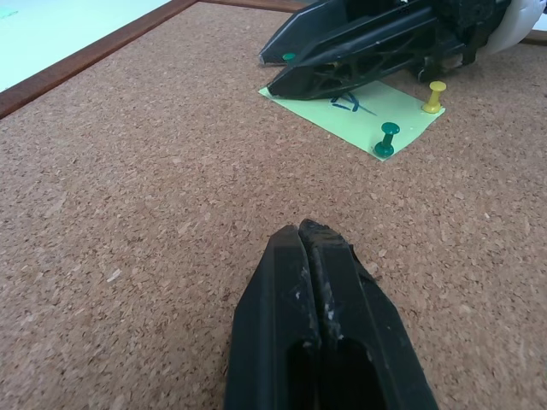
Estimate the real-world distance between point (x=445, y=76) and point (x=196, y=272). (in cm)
16.7 centimeters
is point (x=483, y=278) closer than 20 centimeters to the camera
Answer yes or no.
yes
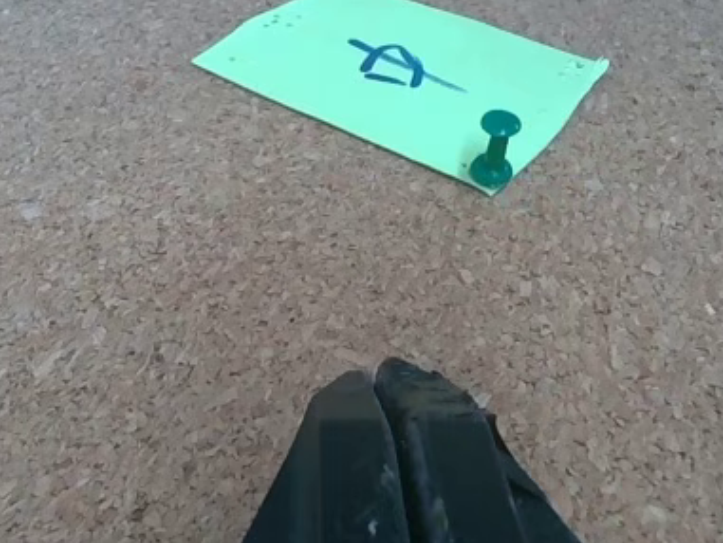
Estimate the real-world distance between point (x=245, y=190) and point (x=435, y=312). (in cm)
4.4 centimeters
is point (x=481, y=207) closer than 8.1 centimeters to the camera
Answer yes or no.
no
